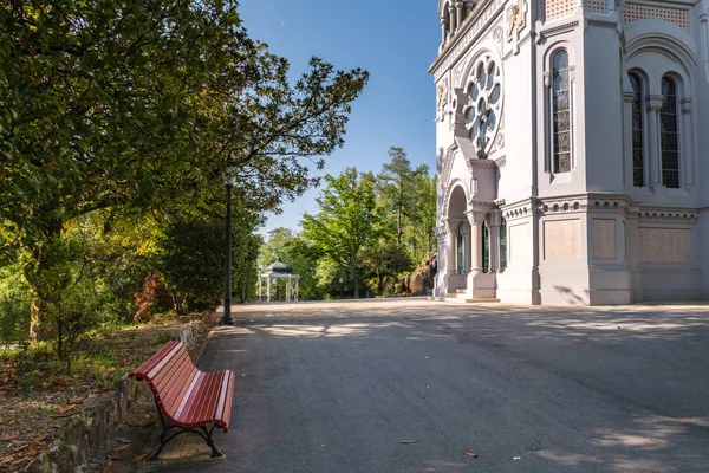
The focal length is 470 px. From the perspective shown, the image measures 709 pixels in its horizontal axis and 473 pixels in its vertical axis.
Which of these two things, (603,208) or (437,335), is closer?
(437,335)

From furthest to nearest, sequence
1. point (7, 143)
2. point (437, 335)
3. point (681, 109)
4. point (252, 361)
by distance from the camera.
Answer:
point (681, 109) → point (437, 335) → point (252, 361) → point (7, 143)

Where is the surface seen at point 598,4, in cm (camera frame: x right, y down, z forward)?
(939, -893, 1820)

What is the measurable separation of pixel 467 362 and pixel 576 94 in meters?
14.5

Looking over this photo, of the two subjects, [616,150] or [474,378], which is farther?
[616,150]

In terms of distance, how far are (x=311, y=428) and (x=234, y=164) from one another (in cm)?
687

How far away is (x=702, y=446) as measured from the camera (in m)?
3.92

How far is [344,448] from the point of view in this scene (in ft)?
13.3

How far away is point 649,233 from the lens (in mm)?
19812

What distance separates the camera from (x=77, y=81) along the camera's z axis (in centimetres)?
621

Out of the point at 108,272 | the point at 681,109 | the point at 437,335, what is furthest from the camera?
the point at 681,109

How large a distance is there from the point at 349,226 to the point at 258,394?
1380 inches

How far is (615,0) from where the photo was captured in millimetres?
18500

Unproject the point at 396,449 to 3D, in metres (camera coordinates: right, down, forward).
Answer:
(0.35, 1.80, 3.99)

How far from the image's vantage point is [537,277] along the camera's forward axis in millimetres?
17891

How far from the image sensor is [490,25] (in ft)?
74.2

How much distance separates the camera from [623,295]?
17.0 m

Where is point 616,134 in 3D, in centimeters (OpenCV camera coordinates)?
(995, -388, 1798)

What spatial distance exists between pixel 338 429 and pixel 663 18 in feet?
78.5

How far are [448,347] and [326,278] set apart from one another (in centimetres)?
3154

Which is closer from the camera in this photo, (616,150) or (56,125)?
(56,125)

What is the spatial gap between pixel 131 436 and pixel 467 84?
24.7 m

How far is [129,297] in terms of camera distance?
21.7 meters
